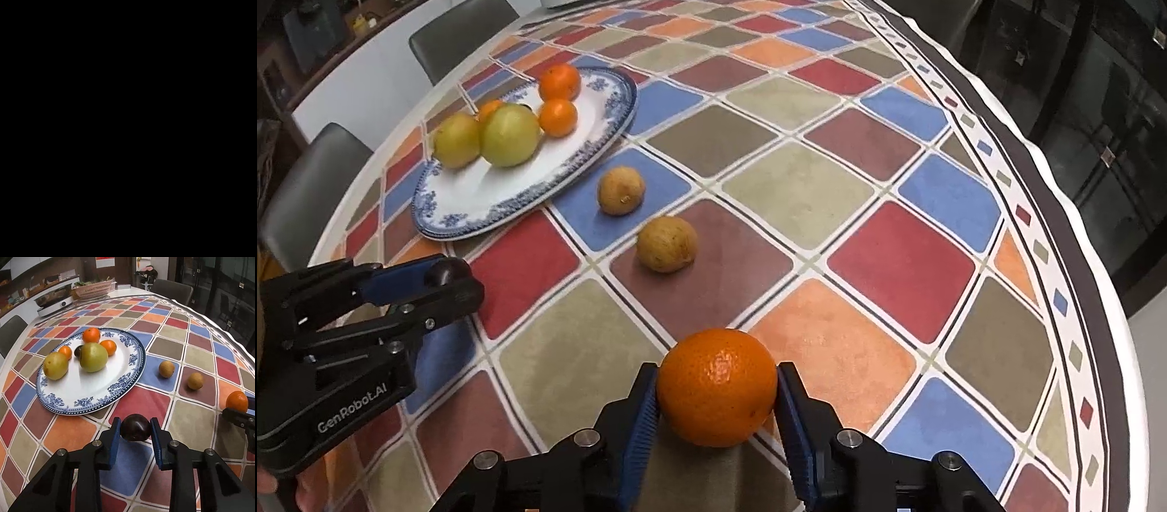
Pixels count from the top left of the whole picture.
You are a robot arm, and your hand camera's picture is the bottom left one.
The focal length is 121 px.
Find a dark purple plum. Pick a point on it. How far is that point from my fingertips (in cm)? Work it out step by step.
Where the fingertips would meet: pixel (135, 421), depth ≈ 13.1 cm
Dark purple plum: pixel (136, 429), depth ≈ 10.0 cm
Forward = object depth - fingertip depth = 10.0 - 13.1 = -3.1 cm
Right of the fingertips ≈ 0.1 cm
Down from the fingertips ≈ -0.1 cm
Distance = √(forward² + right² + down²) = √((-3.1)² + 0.1² + (-0.1)²) = 3.1 cm
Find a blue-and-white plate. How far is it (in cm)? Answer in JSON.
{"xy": [97, 402], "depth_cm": 15.3}
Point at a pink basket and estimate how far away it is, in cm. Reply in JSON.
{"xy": [93, 290], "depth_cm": 46.0}
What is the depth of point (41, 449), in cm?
12.2
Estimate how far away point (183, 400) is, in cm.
16.8
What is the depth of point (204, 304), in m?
1.034
